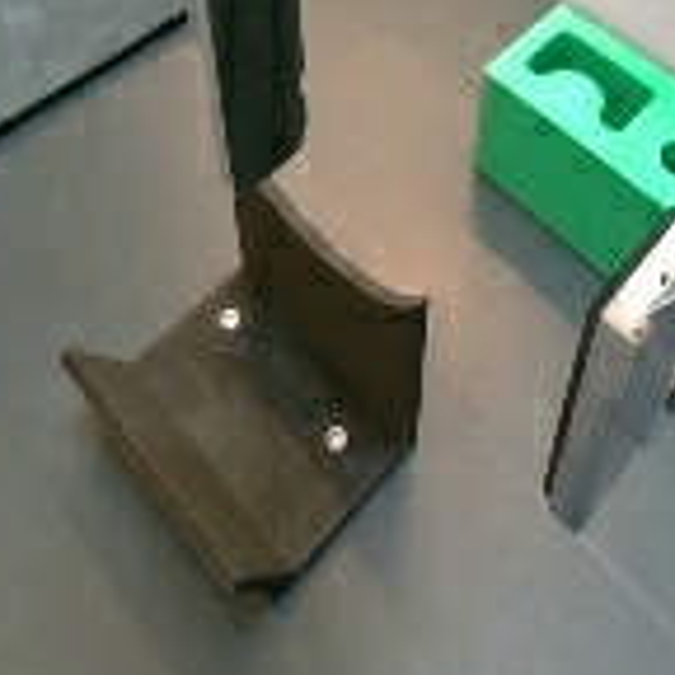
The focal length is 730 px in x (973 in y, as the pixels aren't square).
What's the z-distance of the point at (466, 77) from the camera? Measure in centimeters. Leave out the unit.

48.1

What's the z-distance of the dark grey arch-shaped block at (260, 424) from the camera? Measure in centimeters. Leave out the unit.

34.0

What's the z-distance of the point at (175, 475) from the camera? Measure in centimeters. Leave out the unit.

30.1

